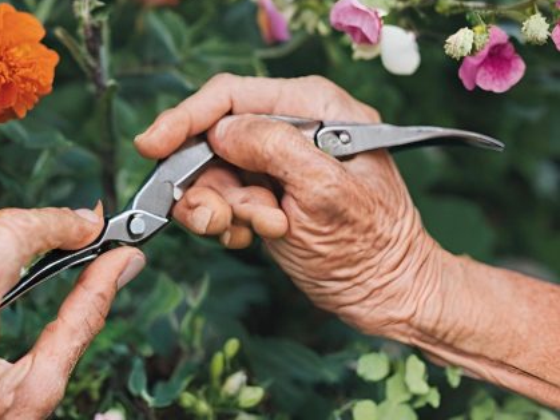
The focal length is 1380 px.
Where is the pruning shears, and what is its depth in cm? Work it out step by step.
Pixel: (201, 155)
Edges: (0, 304), (485, 135)
Span in the image = sqrt((485 - 0)^2 + (304 - 135)^2) = 514 px
True span: about 21.2 cm
Depth = focal length * true span / span in the image = 1380 * 21.2 / 514 = 56.9 cm
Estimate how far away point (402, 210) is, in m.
0.581
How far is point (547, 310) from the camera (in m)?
0.590
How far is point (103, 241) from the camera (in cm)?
55.4
